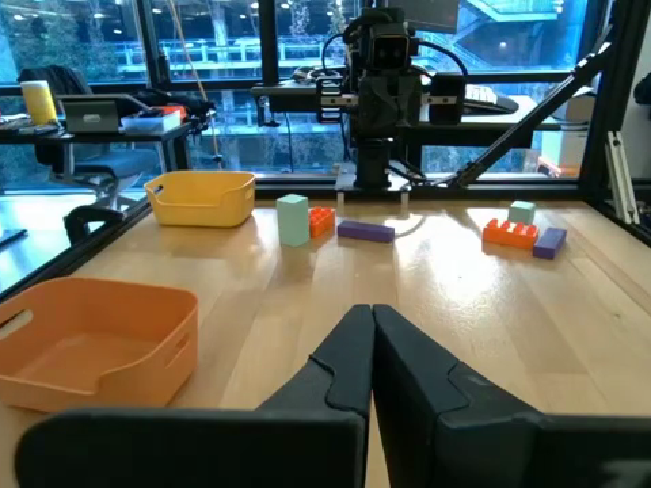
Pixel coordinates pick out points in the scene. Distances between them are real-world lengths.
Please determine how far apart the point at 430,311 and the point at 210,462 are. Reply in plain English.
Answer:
The vector from the point at 430,311 to the point at 210,462 has a length of 420 millimeters.
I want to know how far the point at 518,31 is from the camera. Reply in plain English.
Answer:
The point at 518,31 appears at a camera distance of 3117 millimeters.
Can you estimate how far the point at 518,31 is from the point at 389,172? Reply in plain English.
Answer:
Going straight from the point at 389,172 to the point at 518,31 covers 3013 millimeters.
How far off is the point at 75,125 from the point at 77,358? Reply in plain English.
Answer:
In the real scene, the point at 77,358 and the point at 75,125 are separated by 1907 millimeters, point to point.
